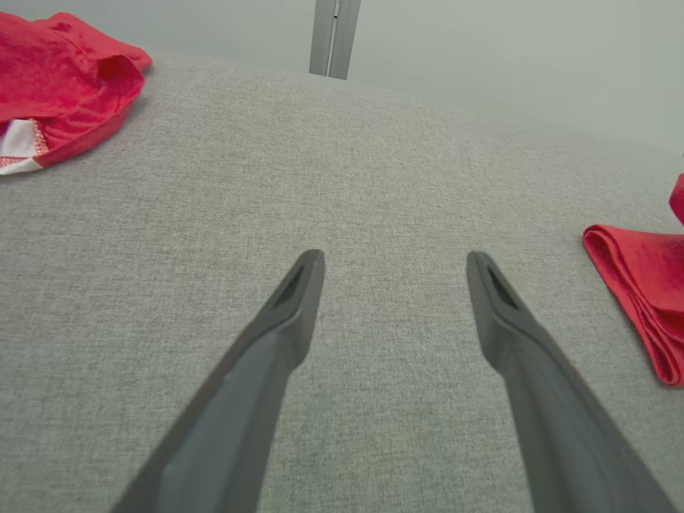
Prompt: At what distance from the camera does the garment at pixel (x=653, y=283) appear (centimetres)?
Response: 21.0 cm.

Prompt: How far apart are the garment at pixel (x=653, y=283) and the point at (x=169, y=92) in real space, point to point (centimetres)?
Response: 38.4 cm.

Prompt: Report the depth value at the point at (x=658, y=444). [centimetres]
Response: 16.6 cm.

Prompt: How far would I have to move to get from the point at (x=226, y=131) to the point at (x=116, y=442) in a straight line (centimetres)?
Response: 20.3 cm.

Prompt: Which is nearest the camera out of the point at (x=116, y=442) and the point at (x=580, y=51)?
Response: The point at (x=116, y=442).

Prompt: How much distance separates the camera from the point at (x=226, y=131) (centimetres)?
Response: 26.4 cm.

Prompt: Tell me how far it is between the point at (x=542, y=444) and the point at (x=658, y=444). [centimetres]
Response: 18.3 cm.

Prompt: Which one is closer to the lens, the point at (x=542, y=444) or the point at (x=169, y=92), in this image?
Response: The point at (x=542, y=444).

